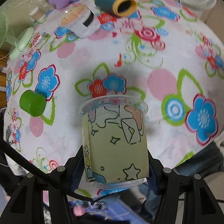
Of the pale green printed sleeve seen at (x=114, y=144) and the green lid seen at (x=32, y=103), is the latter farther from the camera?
Yes
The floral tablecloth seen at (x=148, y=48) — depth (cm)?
Looks like 18.7 cm.
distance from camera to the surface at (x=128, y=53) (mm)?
The depth is 194 mm.
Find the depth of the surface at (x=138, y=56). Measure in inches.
Maybe 7.5 in.
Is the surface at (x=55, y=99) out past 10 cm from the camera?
Yes
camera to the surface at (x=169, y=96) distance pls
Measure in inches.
The surface at (x=169, y=96) sits about 6.8 in away.
